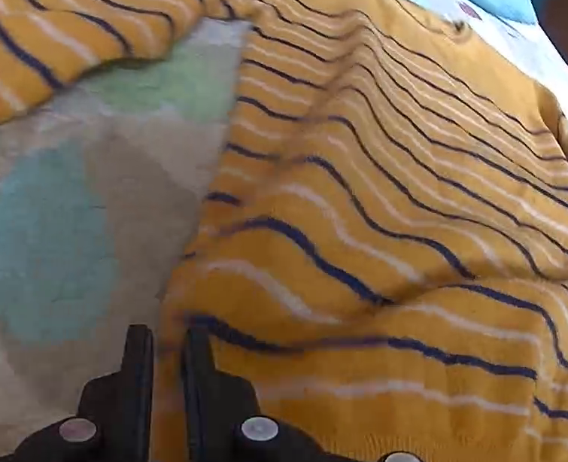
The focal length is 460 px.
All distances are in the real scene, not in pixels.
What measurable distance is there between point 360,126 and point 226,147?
3.52 inches

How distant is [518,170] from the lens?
370 millimetres

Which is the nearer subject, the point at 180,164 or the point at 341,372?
the point at 341,372

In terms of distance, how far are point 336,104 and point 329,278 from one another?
124mm

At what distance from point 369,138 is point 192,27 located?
14.7 centimetres

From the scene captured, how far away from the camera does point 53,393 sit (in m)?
0.14

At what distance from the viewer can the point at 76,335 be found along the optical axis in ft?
0.52

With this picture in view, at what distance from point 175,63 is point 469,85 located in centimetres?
29.8

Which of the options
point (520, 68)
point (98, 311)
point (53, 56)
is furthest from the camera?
point (520, 68)

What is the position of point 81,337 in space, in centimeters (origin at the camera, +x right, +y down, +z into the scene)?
(-7.5, 4.1, 15.9)

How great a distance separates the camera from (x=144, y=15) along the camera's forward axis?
25.3 cm

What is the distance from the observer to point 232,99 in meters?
0.28

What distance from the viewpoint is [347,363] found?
0.623 feet

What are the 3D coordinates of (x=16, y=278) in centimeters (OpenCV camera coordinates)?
(-10.2, 1.9, 15.6)

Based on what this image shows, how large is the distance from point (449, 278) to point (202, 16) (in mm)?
237

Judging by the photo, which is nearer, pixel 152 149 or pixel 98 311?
pixel 98 311

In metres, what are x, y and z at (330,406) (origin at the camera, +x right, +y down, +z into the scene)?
(0.021, 0.069, 0.176)

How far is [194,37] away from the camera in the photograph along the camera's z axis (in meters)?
0.30

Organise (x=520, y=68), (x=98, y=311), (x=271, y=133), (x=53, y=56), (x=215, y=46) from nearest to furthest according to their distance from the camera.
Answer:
(x=98, y=311)
(x=53, y=56)
(x=271, y=133)
(x=215, y=46)
(x=520, y=68)

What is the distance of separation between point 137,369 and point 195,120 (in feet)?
0.60

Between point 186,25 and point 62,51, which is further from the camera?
point 186,25

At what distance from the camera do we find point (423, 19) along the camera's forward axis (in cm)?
47.9

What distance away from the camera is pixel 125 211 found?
0.20m
